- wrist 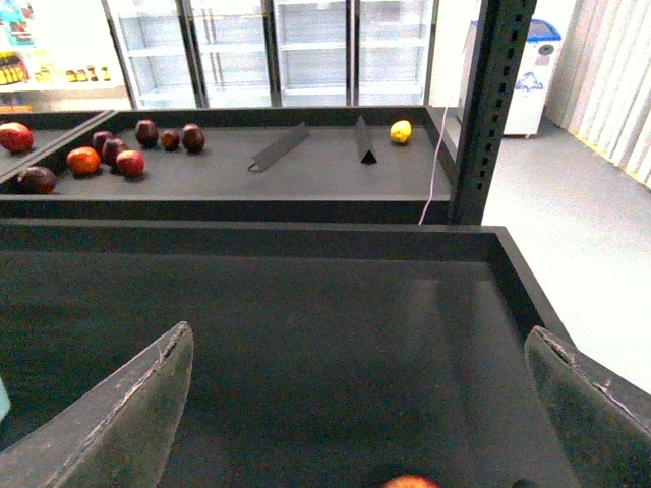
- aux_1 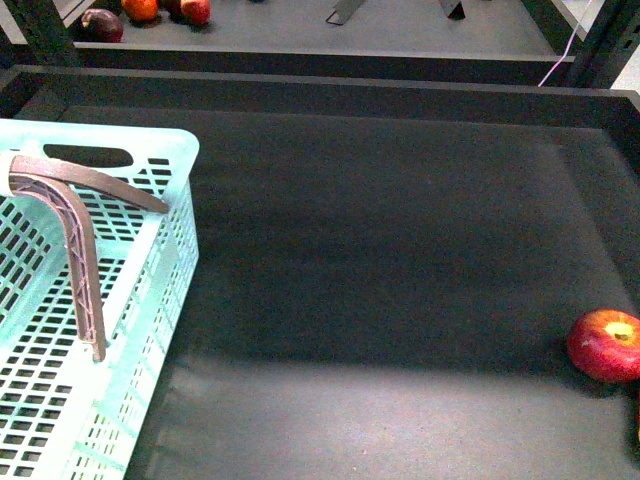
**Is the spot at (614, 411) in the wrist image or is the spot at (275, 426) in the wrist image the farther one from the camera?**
The spot at (275, 426) in the wrist image.

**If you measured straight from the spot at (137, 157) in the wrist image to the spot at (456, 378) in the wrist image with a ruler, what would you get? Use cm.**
Around 106.7 cm.

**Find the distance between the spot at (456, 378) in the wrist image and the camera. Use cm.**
Around 57.9 cm.

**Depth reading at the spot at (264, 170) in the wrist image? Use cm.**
Around 120.5 cm.

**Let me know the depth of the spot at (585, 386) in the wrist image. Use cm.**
Around 7.9 cm.

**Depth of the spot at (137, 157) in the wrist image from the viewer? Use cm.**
Around 119.2 cm.

